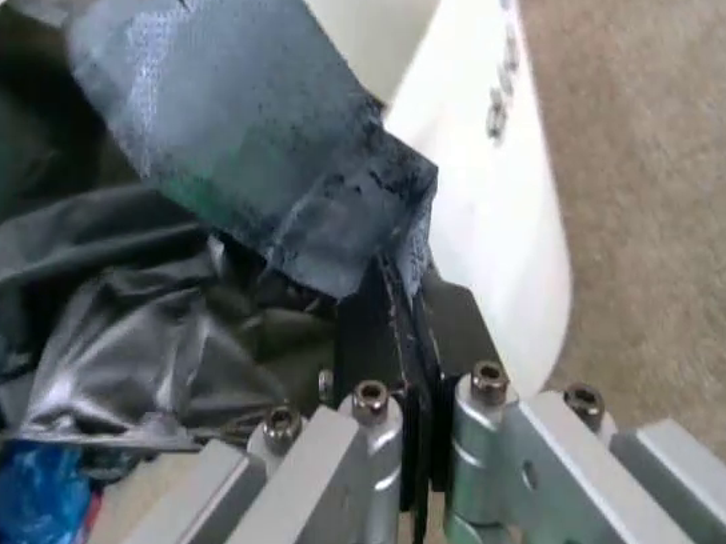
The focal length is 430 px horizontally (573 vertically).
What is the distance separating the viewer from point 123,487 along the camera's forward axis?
1.973 feet

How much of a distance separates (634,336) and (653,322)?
1.5 cm

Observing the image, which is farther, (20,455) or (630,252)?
(20,455)

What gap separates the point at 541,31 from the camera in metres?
0.47

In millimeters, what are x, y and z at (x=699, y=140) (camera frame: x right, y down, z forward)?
(264, -77, 349)

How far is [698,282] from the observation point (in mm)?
316

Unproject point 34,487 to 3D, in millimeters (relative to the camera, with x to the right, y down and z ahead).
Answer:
(-450, 221, 563)

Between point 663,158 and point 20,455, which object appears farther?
point 20,455

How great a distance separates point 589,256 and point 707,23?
0.18 metres

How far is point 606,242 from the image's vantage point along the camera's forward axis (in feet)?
1.18

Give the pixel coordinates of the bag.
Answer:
(230,126)

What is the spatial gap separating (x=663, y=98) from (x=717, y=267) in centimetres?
12.5

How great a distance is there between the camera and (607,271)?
35.2cm

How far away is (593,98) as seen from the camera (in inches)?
16.16

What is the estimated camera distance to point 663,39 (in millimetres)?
392

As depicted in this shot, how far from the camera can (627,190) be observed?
36.6 centimetres

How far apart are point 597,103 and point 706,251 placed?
0.14 m
